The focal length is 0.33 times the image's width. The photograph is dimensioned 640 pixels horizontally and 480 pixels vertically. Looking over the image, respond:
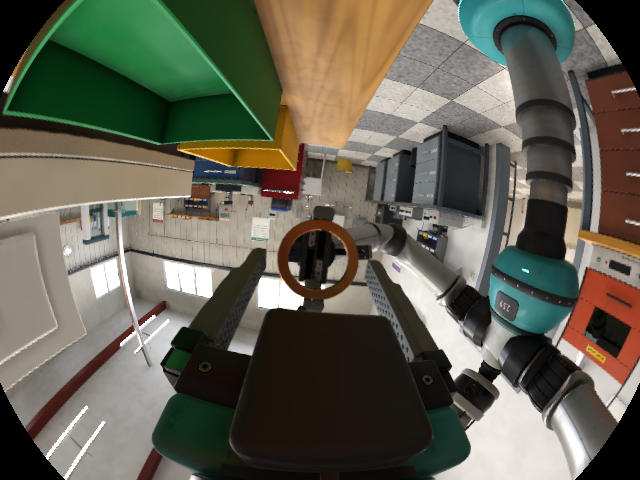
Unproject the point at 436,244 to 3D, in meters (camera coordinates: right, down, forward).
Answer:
(1.696, 0.066, 2.755)

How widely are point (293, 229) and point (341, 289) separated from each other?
0.209ft

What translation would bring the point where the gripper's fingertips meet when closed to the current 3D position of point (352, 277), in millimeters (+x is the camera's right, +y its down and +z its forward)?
(30, 12, 5)

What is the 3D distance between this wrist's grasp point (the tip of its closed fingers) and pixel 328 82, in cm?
25.1

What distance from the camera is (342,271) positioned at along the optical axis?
16.975 ft

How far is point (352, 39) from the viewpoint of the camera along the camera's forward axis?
14.1cm

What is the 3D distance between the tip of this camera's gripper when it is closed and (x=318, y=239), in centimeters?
12.9

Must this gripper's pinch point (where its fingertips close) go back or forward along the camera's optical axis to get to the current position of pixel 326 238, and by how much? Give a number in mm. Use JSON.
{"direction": "forward", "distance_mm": 115}

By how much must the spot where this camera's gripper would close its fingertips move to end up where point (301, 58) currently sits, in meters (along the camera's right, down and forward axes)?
(-0.019, -0.233, 0.016)

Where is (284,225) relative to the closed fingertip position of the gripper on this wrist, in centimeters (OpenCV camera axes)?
(-83.5, -36.1, 475.7)

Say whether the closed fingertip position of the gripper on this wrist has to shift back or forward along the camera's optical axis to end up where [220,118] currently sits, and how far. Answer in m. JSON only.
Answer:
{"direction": "forward", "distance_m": 0.106}

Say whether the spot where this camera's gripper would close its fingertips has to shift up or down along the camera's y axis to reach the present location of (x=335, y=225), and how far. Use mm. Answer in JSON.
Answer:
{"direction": "up", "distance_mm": 31}

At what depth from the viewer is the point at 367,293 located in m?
5.322

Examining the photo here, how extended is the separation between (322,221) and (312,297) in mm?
64

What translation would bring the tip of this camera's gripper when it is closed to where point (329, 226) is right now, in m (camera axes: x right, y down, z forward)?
(0.010, -0.030, 0.005)

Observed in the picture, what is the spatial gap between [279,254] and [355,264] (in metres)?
0.063

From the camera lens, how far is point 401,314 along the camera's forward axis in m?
0.100

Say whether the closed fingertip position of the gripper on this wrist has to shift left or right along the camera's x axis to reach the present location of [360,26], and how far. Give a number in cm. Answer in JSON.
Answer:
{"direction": "right", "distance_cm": 3.9}

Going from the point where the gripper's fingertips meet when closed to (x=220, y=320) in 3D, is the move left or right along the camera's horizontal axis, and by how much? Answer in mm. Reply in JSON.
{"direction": "left", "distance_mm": 41}

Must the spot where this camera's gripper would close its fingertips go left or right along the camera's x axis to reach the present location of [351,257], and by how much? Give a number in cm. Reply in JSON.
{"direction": "right", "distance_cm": 2.9}
